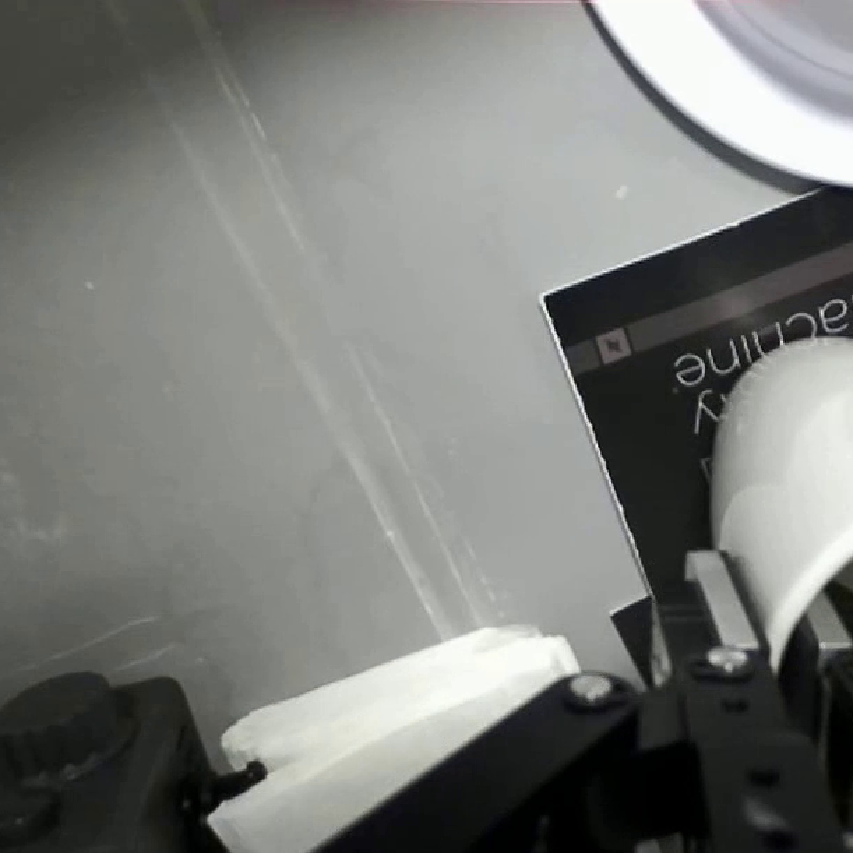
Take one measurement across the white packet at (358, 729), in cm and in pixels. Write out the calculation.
True span ≈ 8.7 cm
Opposite edges: (211, 829), (507, 628)
Span in pixels = √((507 − 211)² + (829 − 628)²) = 358 px
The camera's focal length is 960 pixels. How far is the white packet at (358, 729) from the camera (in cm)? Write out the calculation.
Distance = focal length × true span / span in pixels = 960 × 8.7 / 358 = 23.3 cm
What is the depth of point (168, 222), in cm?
21.5
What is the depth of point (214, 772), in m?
0.265
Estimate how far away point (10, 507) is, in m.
0.238
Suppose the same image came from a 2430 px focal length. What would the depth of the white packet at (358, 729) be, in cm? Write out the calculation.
Distance = focal length × true span / span in pixels = 2430 × 8.7 / 358 = 59.1 cm
